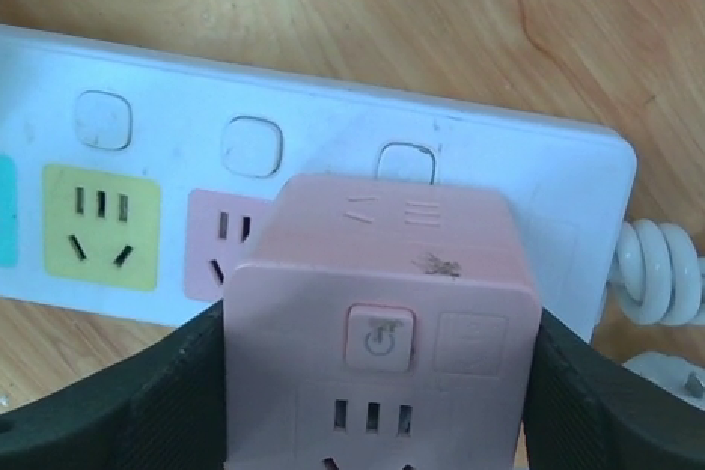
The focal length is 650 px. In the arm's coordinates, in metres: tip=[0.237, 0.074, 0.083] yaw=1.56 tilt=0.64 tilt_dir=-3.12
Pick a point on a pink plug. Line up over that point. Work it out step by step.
Pink plug: pixel (383, 305)
Spot straight below the gripper: (381, 311)
Gap right in the image ≈ 0.002 m
Gap up in the image ≈ 0.011 m
Image right, in the arm's axes = (cos(yaw), sin(yaw)) = (cos(1.56), sin(1.56)) = (0.011, 1.000)
Image up, in the arm's axes = (-sin(yaw), cos(yaw)) = (-1.000, 0.011)
Move = gap right * image right + gap up * image up = 0.002 * (0.011, 1.000) + 0.011 * (-1.000, 0.011) = (-0.011, 0.002) m
Goal = tip + move = (0.237, 0.074) + (-0.011, 0.002) = (0.226, 0.076) m
Length of the move = sqrt((-0.011)^2 + 0.002^2) = 0.011 m
Lined up to begin with (within 0.02 m)? 0.011 < 0.02, so yes
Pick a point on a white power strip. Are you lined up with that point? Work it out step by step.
White power strip: pixel (15, 163)
Spot straight below the gripper: (381, 311)
Gap right in the image ≈ -0.103 m
Gap up in the image ≈ 0.029 m
Image right, in the arm's axes = (cos(yaw), sin(yaw)) = (cos(1.56), sin(1.56)) = (0.011, 1.000)
Image up, in the arm's axes = (-sin(yaw), cos(yaw)) = (-1.000, 0.011)
Move = gap right * image right + gap up * image up = -0.103 * (0.011, 1.000) + 0.029 * (-1.000, 0.011) = (-0.030, -0.103) m
Goal = tip + move = (0.237, 0.074) + (-0.030, -0.103) = (0.207, -0.029) m
Length of the move = sqrt((-0.030)^2 + (-0.103)^2) = 0.107 m
Lined up (within 0.02 m)? 0.107 >= 0.02, so no
